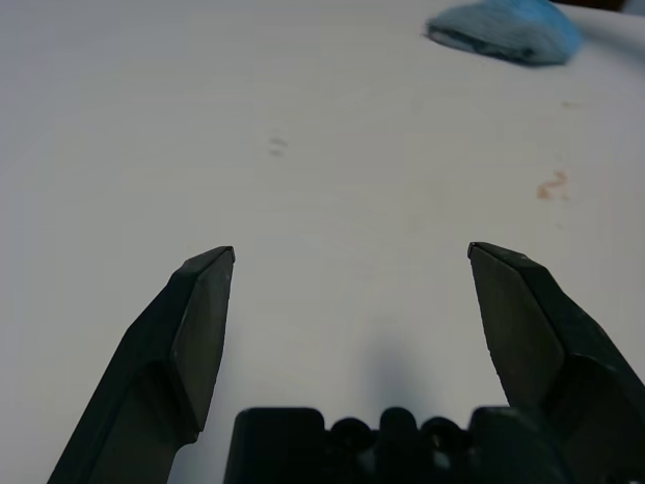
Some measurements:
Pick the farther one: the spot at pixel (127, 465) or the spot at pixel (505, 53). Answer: The spot at pixel (505, 53).
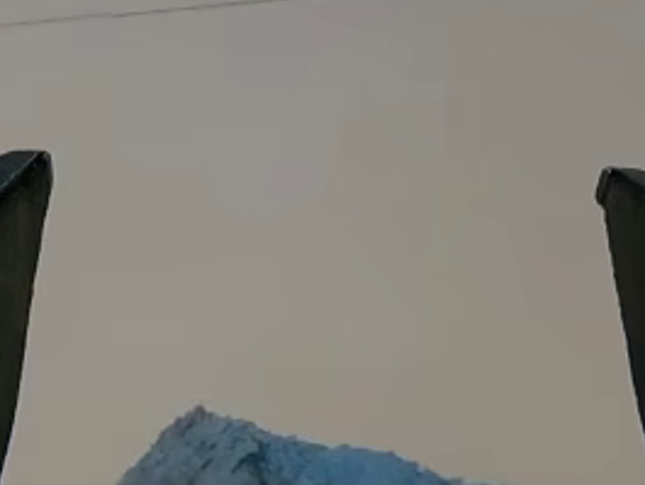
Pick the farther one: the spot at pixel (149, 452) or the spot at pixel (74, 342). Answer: The spot at pixel (74, 342).
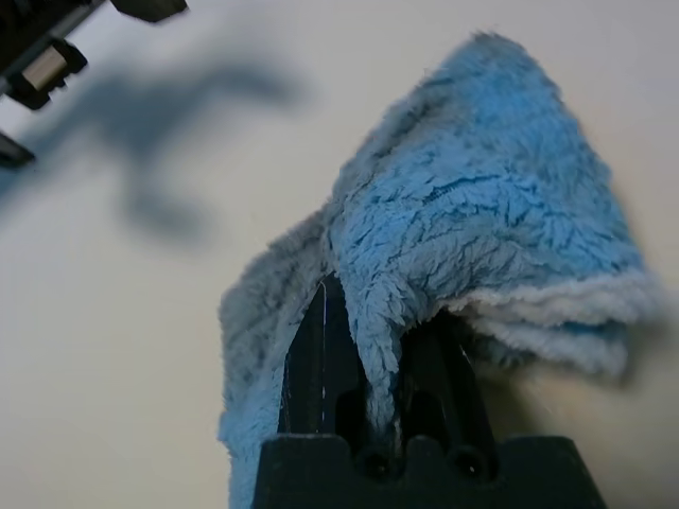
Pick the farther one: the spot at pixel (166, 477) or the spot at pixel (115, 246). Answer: The spot at pixel (115, 246).
